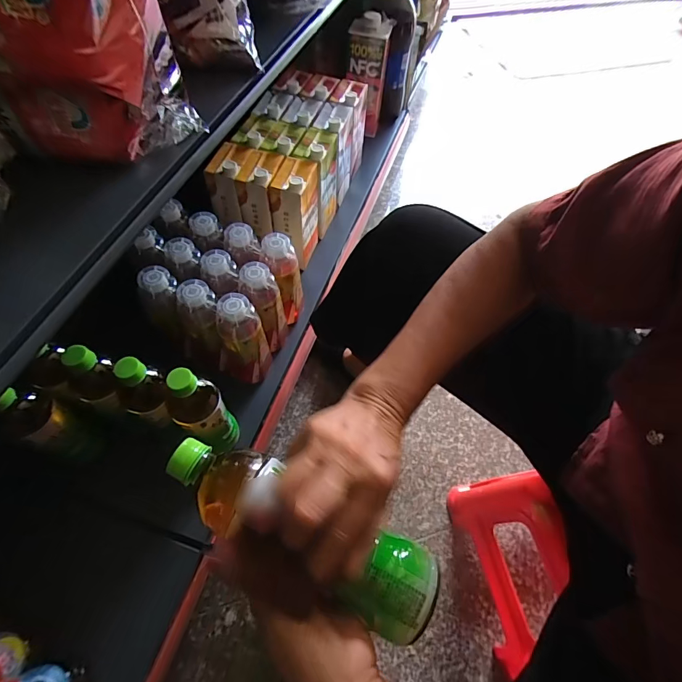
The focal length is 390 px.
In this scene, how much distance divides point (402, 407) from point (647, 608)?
192mm

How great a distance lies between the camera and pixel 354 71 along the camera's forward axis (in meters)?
1.035

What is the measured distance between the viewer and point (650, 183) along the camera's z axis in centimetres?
23.8

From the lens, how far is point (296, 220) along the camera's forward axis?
29.36 inches

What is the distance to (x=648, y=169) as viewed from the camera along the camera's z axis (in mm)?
249

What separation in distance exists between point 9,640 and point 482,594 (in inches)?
26.92

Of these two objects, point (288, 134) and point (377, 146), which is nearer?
point (288, 134)

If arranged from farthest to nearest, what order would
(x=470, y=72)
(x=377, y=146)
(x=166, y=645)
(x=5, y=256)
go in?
(x=470, y=72) > (x=377, y=146) > (x=166, y=645) > (x=5, y=256)

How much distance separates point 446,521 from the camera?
0.738 meters

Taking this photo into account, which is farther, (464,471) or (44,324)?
(464,471)

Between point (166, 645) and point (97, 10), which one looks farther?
point (166, 645)

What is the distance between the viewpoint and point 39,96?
29.2cm

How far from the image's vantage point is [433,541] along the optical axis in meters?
0.719

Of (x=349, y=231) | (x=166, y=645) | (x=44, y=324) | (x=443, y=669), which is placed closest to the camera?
(x=44, y=324)

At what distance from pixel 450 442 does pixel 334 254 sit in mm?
500

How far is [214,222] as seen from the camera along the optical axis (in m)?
0.668

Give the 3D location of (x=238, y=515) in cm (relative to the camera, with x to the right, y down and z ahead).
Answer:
(-7.3, 12.4, 27.5)

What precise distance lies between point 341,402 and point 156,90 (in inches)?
12.31

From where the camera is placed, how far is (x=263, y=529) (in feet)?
0.788

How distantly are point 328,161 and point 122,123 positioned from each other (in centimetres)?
51.9

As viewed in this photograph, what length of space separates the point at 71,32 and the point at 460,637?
35.05 inches

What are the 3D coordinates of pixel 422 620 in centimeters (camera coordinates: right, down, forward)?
(5.4, 18.5, 25.7)

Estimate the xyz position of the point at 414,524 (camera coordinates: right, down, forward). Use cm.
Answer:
(13.8, 34.6, 73.1)
